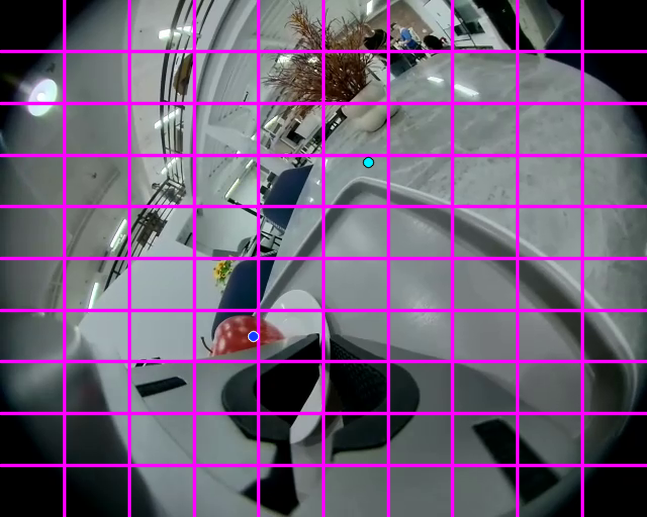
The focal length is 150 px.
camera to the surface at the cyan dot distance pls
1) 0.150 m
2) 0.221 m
2
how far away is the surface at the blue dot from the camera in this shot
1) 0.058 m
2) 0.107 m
2
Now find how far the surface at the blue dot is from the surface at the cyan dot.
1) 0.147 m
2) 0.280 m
2
